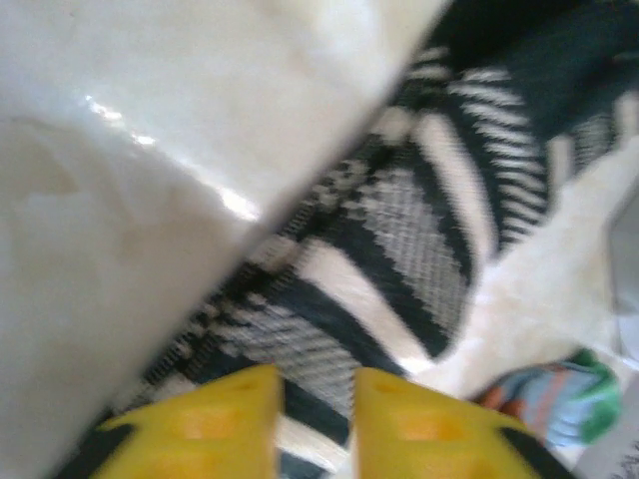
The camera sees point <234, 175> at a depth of 3 inches.
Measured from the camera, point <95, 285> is 3 inches away.
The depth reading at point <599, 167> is 8 inches.
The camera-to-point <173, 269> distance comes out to 3 inches.
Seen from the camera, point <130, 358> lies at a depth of 4 inches.
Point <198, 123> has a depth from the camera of 3 inches.
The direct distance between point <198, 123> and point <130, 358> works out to 2 inches.
